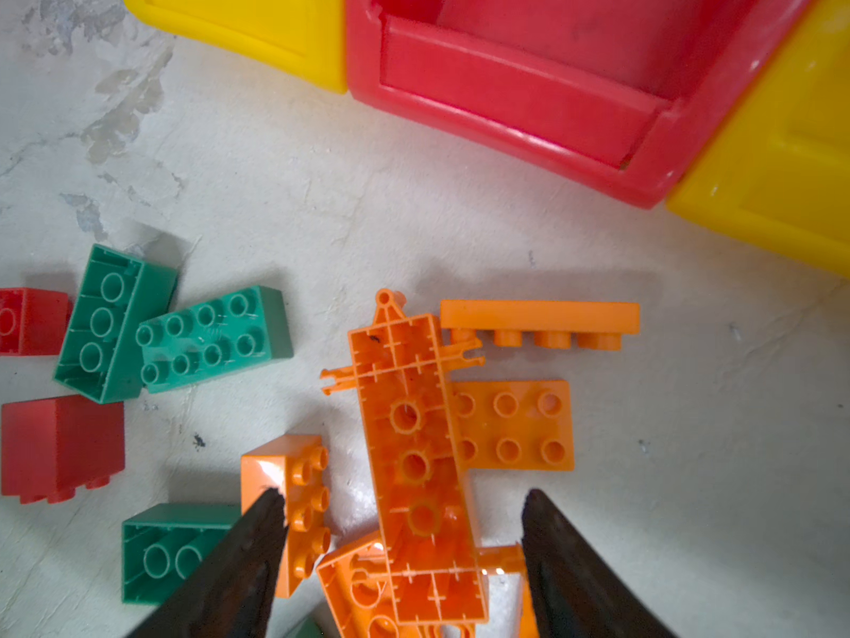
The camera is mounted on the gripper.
tool tip to the green lego near (127, 288), in tool frame
Round it. Reply in plain English.
=> Move 0.13 m left, 0.02 m up and 0.10 m forward.
How far forward of the tool tip is the yellow bin near (804, 180), along the tool axis? Round it. Reply in plain English.
=> 0.04 m or so.
Relative to the hand, does the yellow bin near (804, 180) fall on the left or right? Reply in plain English.
=> I'd say right.
The orange brick near (287, 463): how far in front of the fingers, along the direction the hand points? Round it. Reply in plain English.
=> Estimated 0.04 m.
What distance along the pointing axis separates the jaws from the red open-top plastic bin near (595, 87)? Round it. Reply in plain English.
=> Something like 0.06 m.
What left-right shift would put the TCP in line with the red open-top plastic bin near (595, 87)? Round it. Reply in plain English.
=> Probably 0.06 m right.
How far to the left or right of where the gripper is pointing is the orange brick near (287, 463)? Round it. Reply in plain English.
=> Close to 0.04 m left.
